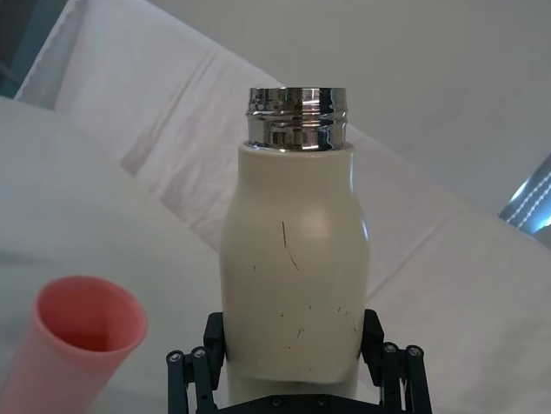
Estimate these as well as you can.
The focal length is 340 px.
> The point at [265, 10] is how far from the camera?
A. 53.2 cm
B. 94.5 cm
B. 94.5 cm
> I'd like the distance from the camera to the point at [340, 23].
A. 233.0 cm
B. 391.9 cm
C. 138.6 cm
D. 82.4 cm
D. 82.4 cm
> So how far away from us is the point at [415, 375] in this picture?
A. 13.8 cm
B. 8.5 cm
A. 13.8 cm
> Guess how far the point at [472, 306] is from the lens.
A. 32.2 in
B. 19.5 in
B. 19.5 in
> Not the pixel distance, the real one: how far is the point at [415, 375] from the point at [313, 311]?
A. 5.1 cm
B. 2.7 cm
A. 5.1 cm
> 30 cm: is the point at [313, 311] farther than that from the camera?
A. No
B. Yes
A. No
